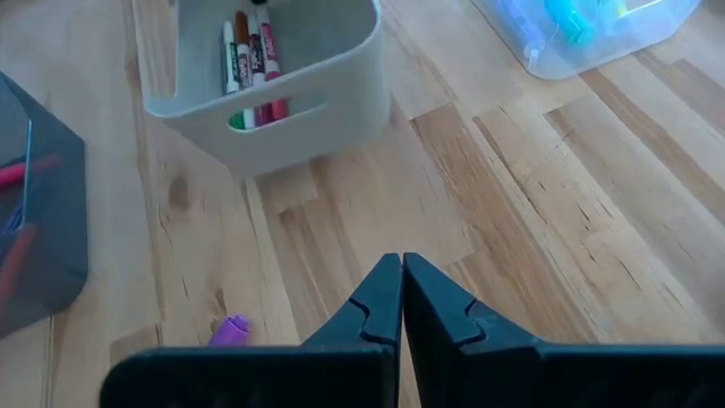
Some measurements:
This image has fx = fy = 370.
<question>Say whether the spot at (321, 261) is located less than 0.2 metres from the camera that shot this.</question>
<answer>No.</answer>
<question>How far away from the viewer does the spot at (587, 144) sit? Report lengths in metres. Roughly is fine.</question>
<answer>0.26</answer>
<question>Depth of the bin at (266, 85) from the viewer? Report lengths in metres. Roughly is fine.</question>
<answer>0.19</answer>
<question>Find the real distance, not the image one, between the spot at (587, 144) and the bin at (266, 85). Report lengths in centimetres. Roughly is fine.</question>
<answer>22</answer>
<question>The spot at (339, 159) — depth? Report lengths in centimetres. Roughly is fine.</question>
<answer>29</answer>
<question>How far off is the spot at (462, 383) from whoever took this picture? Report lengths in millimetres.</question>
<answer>57</answer>
